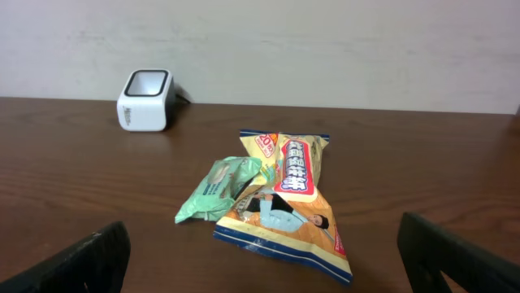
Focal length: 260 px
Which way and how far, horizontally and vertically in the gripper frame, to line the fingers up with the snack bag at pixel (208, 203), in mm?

left 57, then down 113

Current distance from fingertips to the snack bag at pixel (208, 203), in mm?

214

